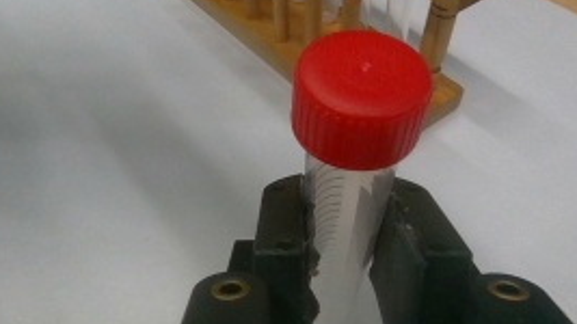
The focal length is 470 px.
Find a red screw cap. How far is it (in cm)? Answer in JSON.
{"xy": [361, 78], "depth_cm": 5.6}
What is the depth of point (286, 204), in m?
0.089
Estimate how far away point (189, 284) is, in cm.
21.3
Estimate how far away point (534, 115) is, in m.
0.284
